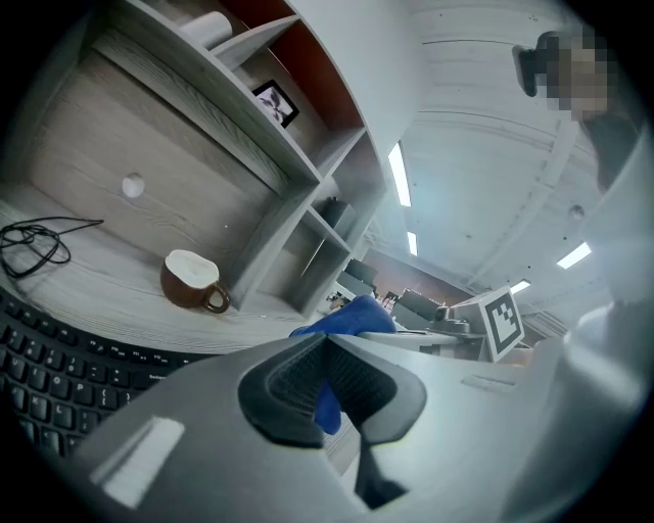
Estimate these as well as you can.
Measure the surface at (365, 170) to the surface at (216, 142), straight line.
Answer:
~451 millimeters
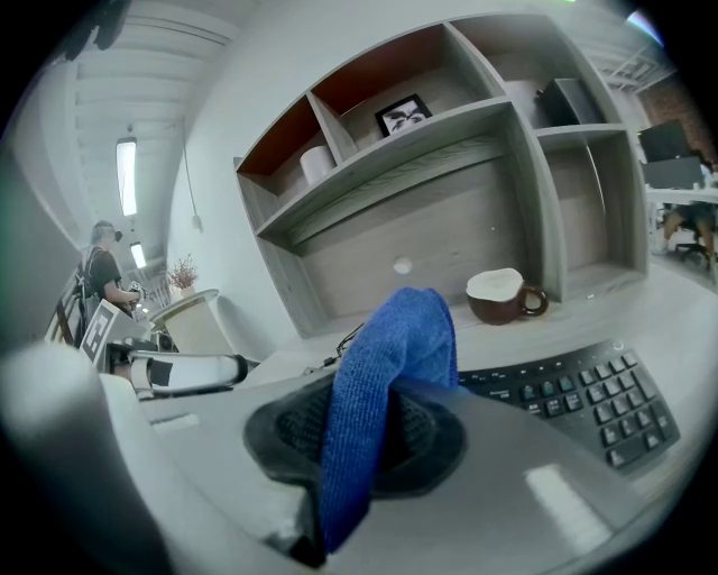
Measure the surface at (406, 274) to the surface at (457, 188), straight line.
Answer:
~238 millimeters
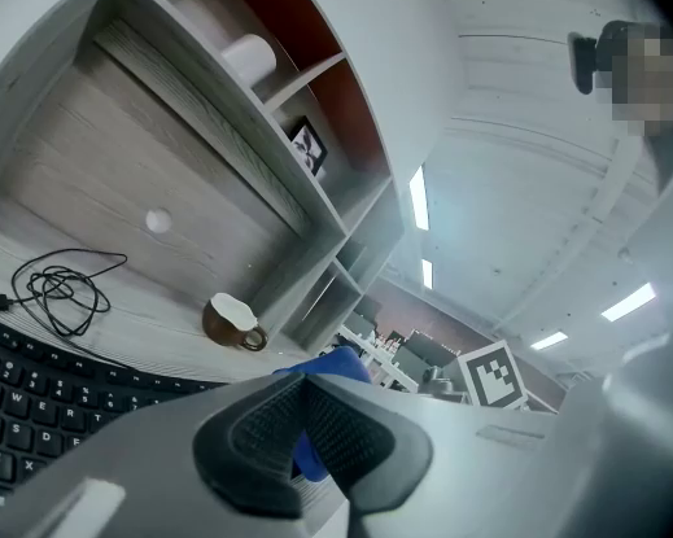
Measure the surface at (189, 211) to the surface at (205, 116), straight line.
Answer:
~180 millimeters
